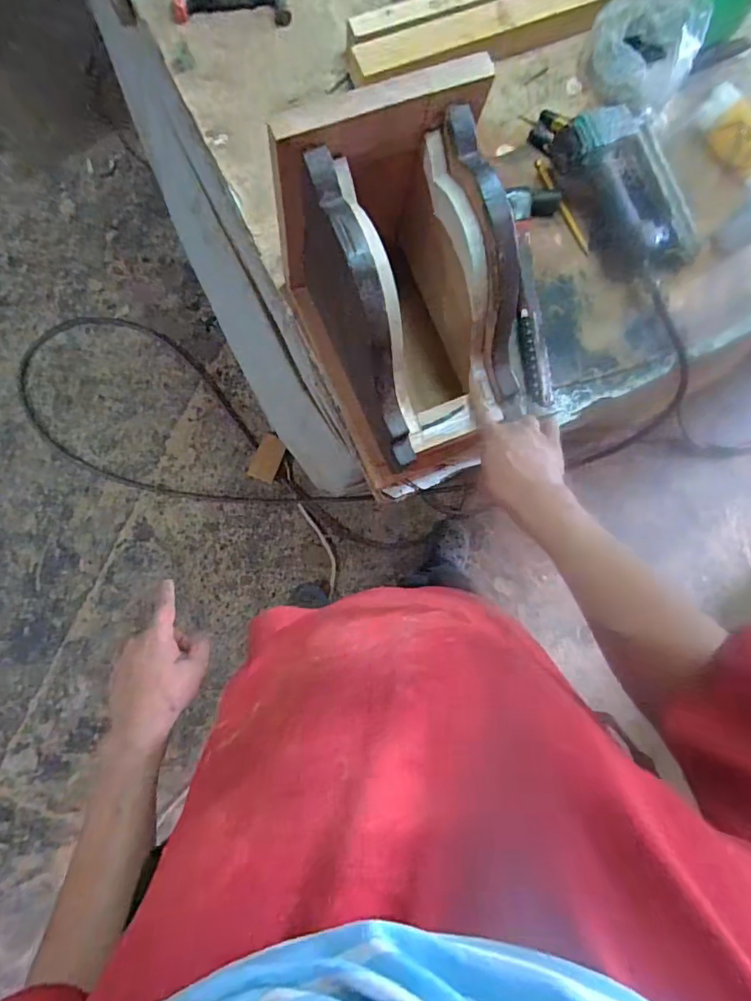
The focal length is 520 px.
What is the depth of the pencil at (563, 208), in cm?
74.5
